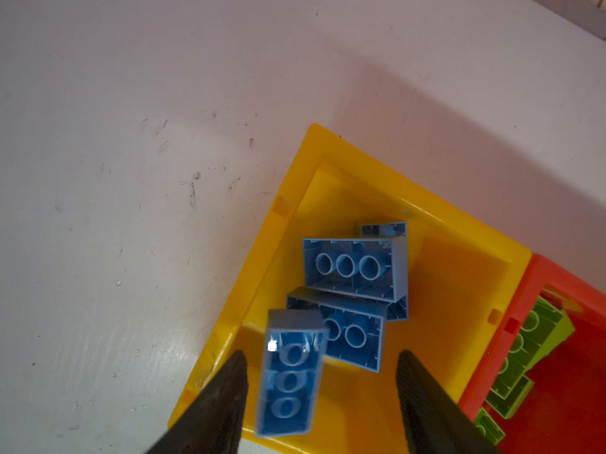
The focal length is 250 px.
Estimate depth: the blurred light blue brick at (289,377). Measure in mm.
approx. 119 millimeters
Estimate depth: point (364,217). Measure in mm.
approx. 183 millimeters
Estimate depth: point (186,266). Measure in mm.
approx. 190 millimeters
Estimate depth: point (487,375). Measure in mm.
approx. 121 millimeters
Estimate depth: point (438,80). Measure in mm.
approx. 177 millimeters
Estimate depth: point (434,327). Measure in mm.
approx. 145 millimeters
